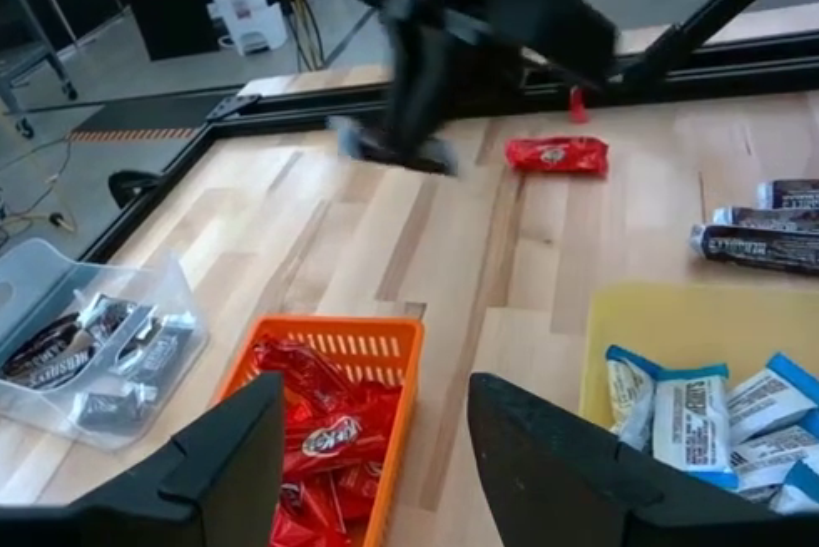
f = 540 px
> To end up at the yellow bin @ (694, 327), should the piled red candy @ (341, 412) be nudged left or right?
right
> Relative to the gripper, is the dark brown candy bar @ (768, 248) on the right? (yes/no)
yes
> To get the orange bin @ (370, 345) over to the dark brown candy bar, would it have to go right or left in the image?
right
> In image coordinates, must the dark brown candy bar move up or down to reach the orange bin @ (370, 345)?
down
